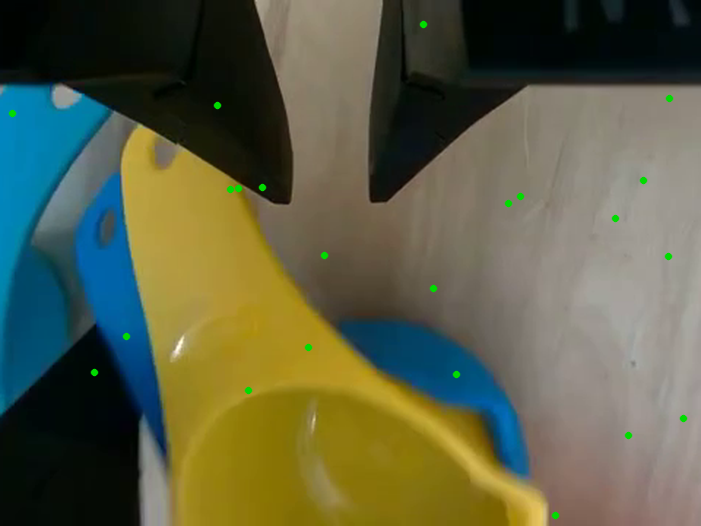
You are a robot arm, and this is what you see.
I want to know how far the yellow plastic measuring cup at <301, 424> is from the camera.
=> Around 12.0 cm
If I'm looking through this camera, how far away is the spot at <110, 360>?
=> Around 11.2 cm
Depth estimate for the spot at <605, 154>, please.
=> Around 11.1 cm
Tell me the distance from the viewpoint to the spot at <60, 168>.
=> Around 13.3 cm
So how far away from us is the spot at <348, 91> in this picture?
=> Around 13.0 cm
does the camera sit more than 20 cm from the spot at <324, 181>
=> No
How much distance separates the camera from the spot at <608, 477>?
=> Around 12.2 cm
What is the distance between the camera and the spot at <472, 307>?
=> Around 12.8 cm
